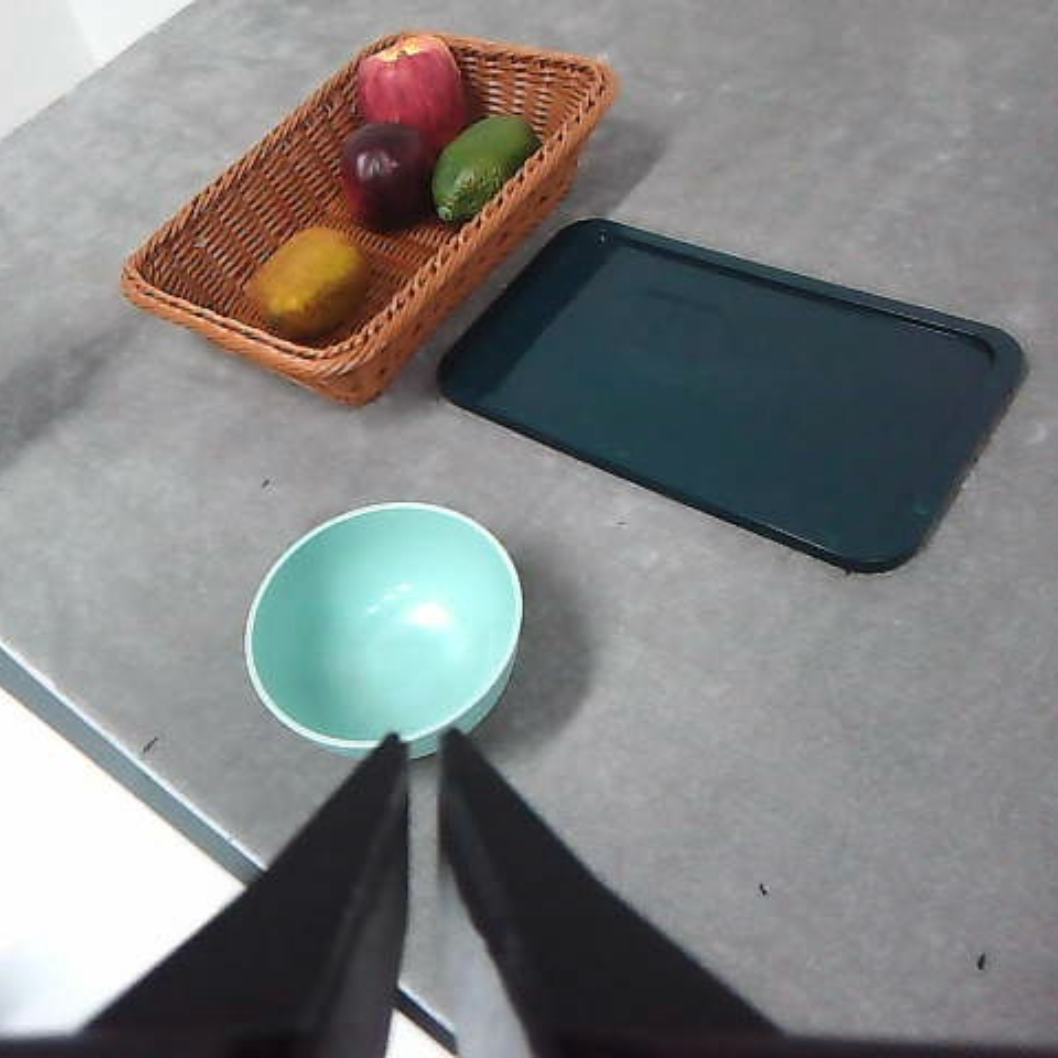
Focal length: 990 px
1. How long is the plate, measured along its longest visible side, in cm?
27.0 centimetres
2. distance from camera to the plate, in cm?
51.8 centimetres
